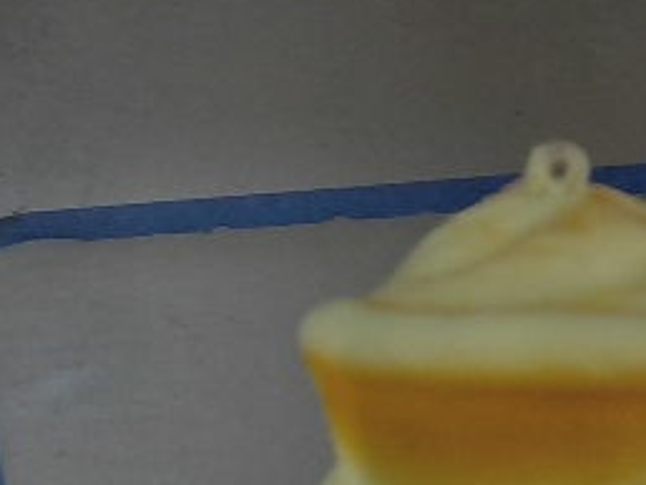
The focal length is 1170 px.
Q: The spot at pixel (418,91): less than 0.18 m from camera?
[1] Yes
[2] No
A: 2
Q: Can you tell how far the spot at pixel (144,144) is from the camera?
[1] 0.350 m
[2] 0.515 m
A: 1
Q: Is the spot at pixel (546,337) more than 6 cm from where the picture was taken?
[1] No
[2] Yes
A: 2
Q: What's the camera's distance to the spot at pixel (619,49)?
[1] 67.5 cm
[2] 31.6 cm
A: 2
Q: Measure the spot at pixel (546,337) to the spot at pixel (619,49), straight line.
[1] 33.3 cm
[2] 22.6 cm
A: 2
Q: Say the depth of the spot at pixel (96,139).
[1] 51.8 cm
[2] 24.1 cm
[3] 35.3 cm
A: 3
